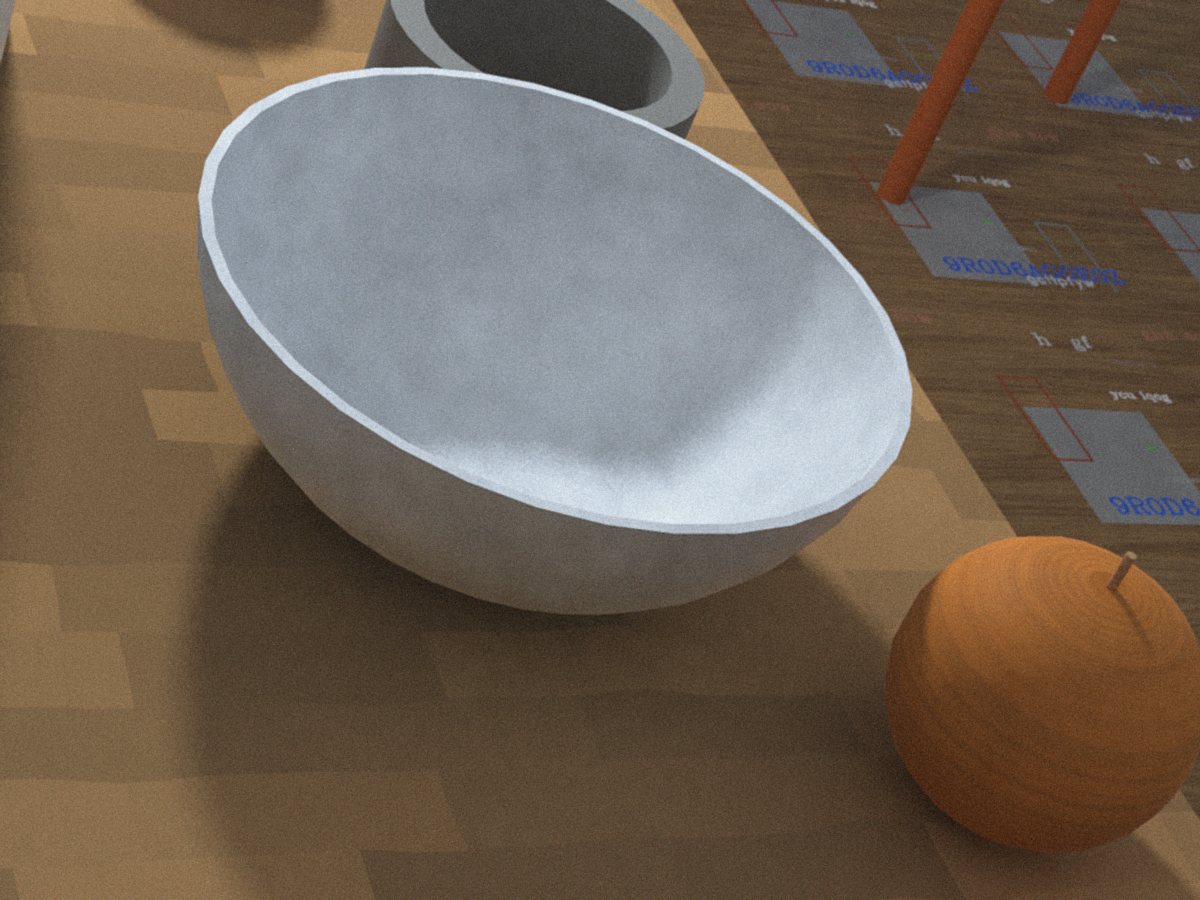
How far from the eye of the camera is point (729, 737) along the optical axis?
0.57 meters

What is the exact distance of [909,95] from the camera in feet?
7.84

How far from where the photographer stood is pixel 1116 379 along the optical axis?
6.874 feet

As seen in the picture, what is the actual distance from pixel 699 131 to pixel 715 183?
0.15 meters

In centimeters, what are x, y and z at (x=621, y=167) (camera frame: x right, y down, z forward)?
(0.6, -7.6, 64.6)

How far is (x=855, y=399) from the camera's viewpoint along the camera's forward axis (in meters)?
0.60

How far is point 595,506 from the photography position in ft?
2.00

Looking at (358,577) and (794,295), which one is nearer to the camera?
(358,577)

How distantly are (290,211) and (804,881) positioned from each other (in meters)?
0.21

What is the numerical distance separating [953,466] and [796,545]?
0.16 metres

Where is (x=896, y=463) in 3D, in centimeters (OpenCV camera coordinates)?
(8.3, 0.4, 67.8)

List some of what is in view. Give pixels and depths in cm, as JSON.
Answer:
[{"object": "bowl", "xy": [539, 340], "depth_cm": 64.6}]

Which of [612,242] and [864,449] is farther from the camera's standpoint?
[612,242]

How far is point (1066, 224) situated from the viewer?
7.513 feet

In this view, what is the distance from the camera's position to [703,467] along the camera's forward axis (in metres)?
0.62

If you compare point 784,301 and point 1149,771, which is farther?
point 784,301

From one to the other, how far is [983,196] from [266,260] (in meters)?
1.75

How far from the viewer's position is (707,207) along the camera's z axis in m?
0.64
